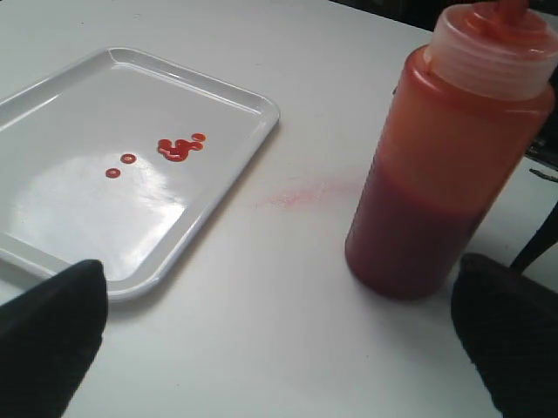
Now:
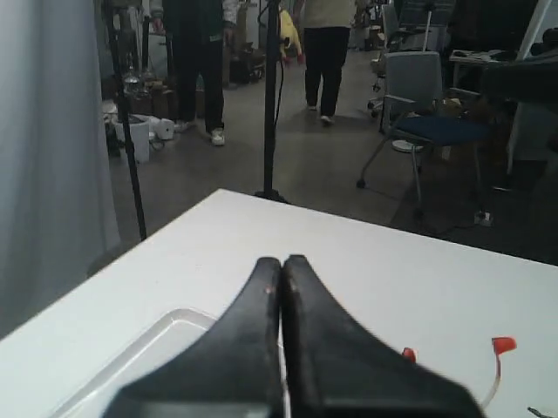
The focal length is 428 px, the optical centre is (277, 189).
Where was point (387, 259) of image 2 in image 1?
[374, 41]
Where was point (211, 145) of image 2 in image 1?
out of view
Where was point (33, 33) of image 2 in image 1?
out of view
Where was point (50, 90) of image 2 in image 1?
out of view
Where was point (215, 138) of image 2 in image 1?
out of view
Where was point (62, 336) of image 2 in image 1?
out of view
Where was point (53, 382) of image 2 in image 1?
out of view
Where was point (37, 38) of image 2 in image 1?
out of view
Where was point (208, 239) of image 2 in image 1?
out of view
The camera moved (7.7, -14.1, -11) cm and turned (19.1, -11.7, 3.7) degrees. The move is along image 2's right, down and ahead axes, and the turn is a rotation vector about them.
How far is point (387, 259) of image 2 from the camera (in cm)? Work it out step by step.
Same point in image 1: (374, 41)
Lens distortion: small
With the camera's turn undone = (374, 41) rotated by (-19.1, 11.7, -3.7) degrees = (458, 176)
Parallax in y = 176 - 259 = -83 px
Pixels from centre = 176 - 189 = -13 px
Depth = (focal length · move down - pixels from centre · move ahead) / parallax = (428 · (-14.1) - (-13) · (-11)) / (-83) = (-6034.8 - 143) / (-83) = -6177.8 / (-83) = 74.4 cm
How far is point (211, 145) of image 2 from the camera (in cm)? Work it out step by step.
Same point in image 1: out of view, so can't triangulate
Estimated depth ≈ 327.1 cm
